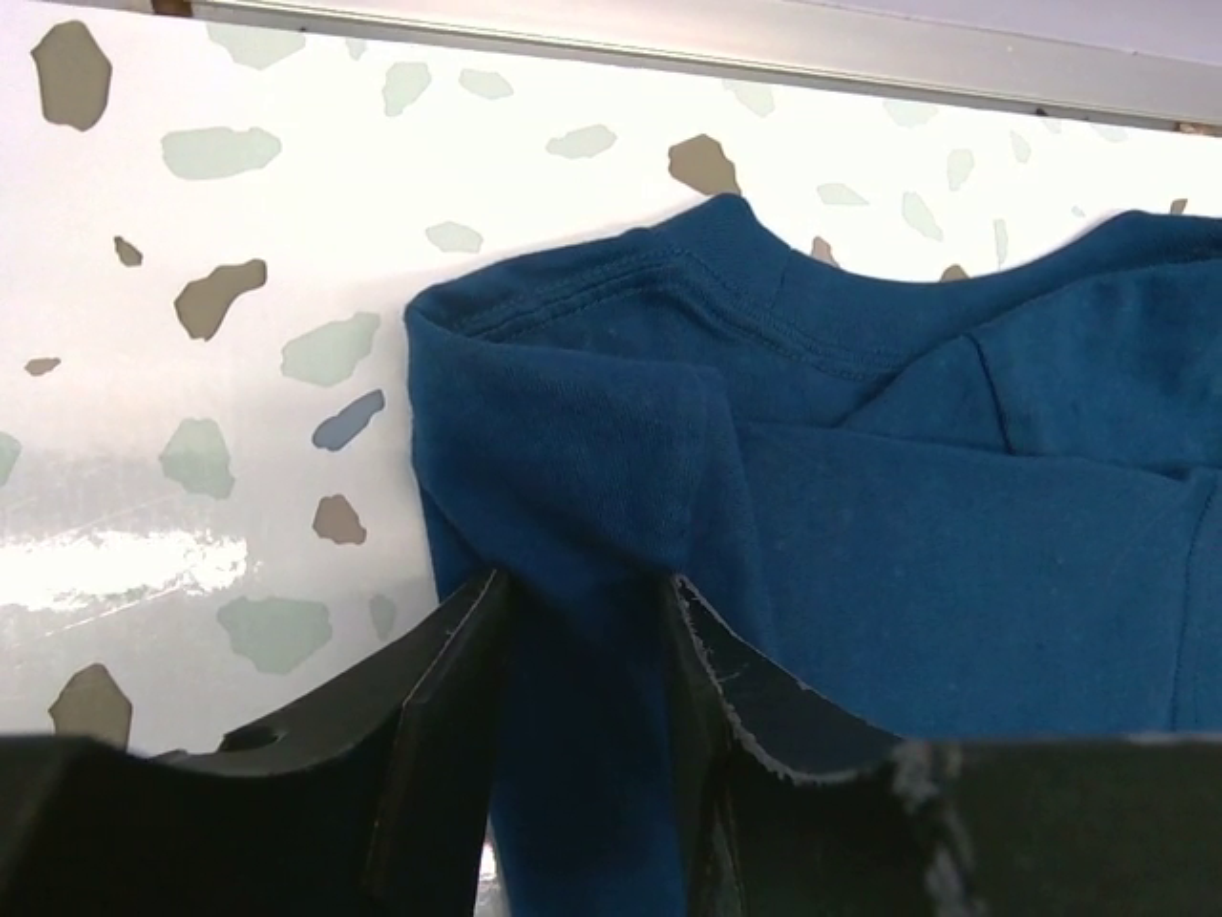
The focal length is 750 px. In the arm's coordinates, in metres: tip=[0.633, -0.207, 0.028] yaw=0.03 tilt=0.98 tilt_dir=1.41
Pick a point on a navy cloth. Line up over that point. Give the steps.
Navy cloth: pixel (936, 491)
Going straight down, the gripper lands at: (574, 586)
Offset right in the image ≈ 0.093 m
Offset up in the image ≈ 0.022 m
Image right, in the arm's axes = (cos(yaw), sin(yaw)) = (cos(0.03), sin(0.03)) = (1.000, 0.030)
Image up, in the arm's axes = (-sin(yaw), cos(yaw)) = (-0.030, 1.000)
Move = offset right × image right + offset up × image up = 0.093 × (1.000, 0.030) + 0.022 × (-0.030, 1.000) = (0.092, 0.025) m
New position = tip + move = (0.633, -0.207) + (0.092, 0.025) = (0.725, -0.182) m
Length of the move = √(0.092² + 0.025²) = 0.095 m
Lined up to begin with (within 0.02 m)? 0.095 ≥ 0.02, so no
